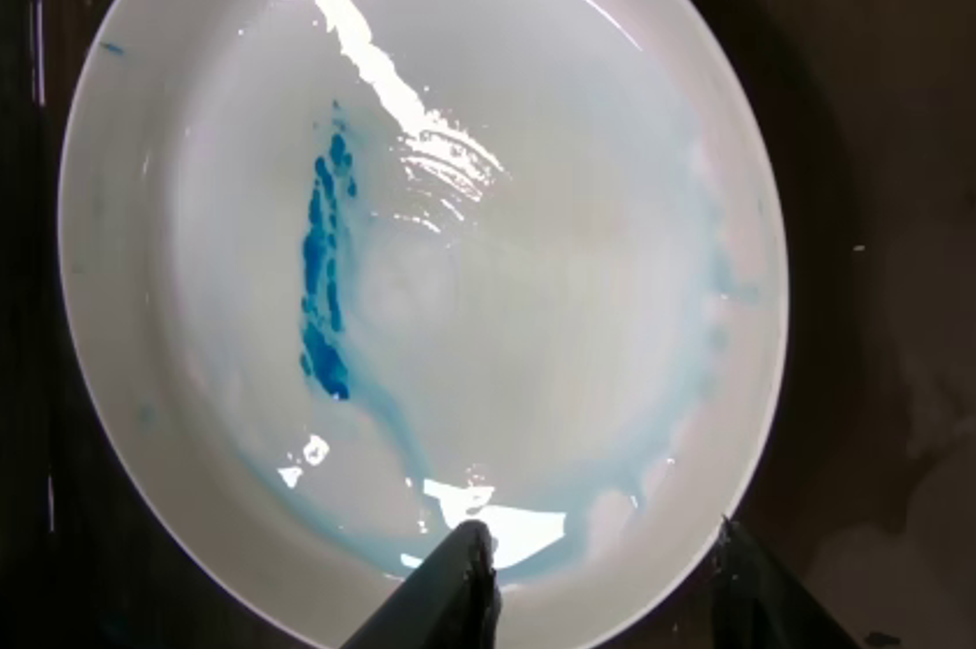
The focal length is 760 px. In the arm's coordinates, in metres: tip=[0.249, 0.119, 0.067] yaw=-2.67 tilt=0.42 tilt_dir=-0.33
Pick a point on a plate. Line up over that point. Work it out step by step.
Plate: at (420, 237)
Going straight down, the gripper lands at: (702, 401)
Gap right in the image ≈ -0.070 m
Gap up in the image ≈ 0.034 m
Image right, in the arm's axes = (cos(yaw), sin(yaw)) = (cos(-2.67), sin(-2.67)) = (-0.891, -0.454)
Image up, in the arm's axes = (-sin(yaw), cos(yaw)) = (0.454, -0.891)
Move = gap right * image right + gap up * image up = -0.070 * (-0.891, -0.454) + 0.034 * (0.454, -0.891) = (0.078, 0.001) m
New position = tip + move = (0.249, 0.119) + (0.078, 0.001) = (0.327, 0.120) m
Distance to move = sqrt(0.078^2 + 0.001^2) = 0.078 m
Lined up before moving (within 0.02 m)? 0.078 >= 0.02, so no
